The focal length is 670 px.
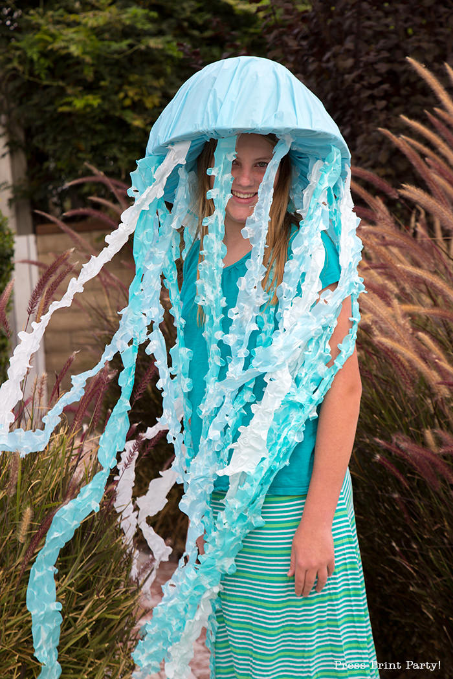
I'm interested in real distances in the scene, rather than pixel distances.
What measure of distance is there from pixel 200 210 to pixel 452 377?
77 centimetres

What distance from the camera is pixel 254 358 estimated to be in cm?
139

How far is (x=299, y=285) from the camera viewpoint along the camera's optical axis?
1.45 metres

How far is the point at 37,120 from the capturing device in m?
6.08

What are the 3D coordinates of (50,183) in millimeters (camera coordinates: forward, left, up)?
(6312, 1656, 1462)

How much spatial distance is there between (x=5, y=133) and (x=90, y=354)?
3.34 meters

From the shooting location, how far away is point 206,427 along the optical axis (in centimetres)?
145

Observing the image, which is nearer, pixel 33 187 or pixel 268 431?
pixel 268 431

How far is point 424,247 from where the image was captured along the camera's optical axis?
242 cm

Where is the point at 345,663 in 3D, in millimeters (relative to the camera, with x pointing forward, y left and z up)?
(1407, -250, -678)

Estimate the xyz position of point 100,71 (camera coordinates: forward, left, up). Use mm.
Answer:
(5691, 1066, 2271)

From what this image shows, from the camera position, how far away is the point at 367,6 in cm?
376

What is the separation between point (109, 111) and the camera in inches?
227

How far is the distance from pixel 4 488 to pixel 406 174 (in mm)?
3174

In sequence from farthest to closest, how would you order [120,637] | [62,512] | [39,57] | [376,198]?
[39,57] → [376,198] → [120,637] → [62,512]

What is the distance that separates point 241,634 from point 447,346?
113 cm

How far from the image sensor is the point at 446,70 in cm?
362

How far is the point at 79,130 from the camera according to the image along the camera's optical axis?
19.3 ft

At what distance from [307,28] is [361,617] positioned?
368 cm

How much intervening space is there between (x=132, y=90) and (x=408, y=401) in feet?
14.6

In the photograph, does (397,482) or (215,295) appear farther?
(397,482)

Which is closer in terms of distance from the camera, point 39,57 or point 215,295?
point 215,295

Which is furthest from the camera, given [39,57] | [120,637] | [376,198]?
[39,57]
